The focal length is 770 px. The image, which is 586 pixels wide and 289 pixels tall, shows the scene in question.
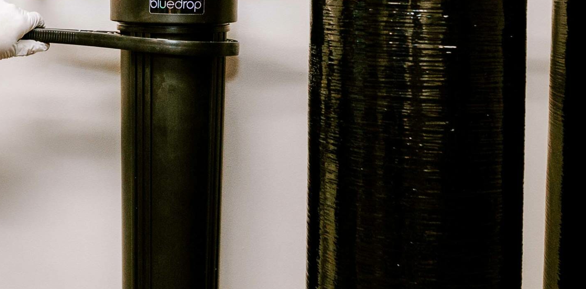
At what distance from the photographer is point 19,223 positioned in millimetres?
1168

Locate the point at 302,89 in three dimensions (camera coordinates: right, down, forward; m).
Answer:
(0.01, -0.08, 1.18)

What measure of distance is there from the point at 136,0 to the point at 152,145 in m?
0.18

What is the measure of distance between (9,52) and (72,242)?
12.6 inches

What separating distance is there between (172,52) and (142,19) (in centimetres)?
6

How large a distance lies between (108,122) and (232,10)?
298 mm

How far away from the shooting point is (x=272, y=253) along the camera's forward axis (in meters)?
1.22

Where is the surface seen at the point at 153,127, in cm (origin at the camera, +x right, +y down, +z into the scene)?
(-18, -2, 97)

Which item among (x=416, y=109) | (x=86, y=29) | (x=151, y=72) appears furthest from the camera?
(x=86, y=29)

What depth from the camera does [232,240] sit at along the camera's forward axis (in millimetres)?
1205

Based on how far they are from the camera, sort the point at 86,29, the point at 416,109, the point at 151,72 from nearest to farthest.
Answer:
the point at 416,109 → the point at 151,72 → the point at 86,29

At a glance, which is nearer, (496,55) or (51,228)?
(496,55)

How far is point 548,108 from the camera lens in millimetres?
1125

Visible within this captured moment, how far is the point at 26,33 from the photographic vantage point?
3.32 ft

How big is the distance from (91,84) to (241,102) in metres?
0.22

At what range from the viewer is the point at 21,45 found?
1036mm

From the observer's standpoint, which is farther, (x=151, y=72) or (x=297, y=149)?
(x=297, y=149)

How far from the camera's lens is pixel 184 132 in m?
0.97

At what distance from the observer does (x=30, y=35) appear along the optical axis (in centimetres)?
101

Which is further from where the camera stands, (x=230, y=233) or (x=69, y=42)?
(x=230, y=233)

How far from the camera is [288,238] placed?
1214mm

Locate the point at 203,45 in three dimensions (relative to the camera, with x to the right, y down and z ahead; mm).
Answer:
(-109, -120, 934)

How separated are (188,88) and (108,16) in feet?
0.81
